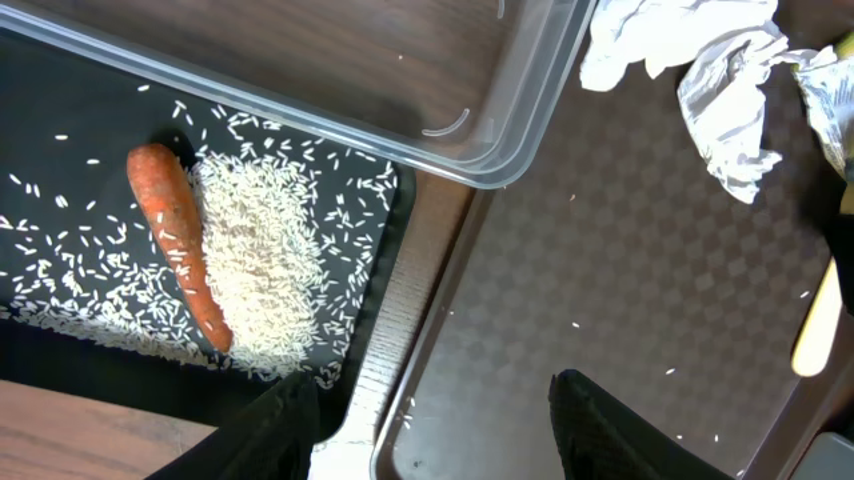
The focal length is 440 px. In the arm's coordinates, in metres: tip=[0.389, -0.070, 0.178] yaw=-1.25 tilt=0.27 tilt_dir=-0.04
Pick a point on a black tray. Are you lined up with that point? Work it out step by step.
Black tray: pixel (70, 98)
Going straight down, the gripper lands at: (400, 235)
Gap right in the picture ≈ -0.184 m
Gap up in the picture ≈ 0.079 m
Picture right, in the arm's axes = (cos(yaw), sin(yaw)) = (cos(-1.25), sin(-1.25)) = (0.315, -0.949)
Picture up, in the arm's axes = (-sin(yaw), cos(yaw)) = (0.949, 0.315)
Move = gap right * picture right + gap up * picture up = -0.184 * (0.315, -0.949) + 0.079 * (0.949, 0.315) = (0.017, 0.200) m
New position = tip + move = (0.389, -0.070) + (0.017, 0.200) = (0.406, 0.130) m
Length of the move = sqrt(0.017^2 + 0.200^2) = 0.201 m
Lined up (within 0.02 m)? 0.201 >= 0.02, so no
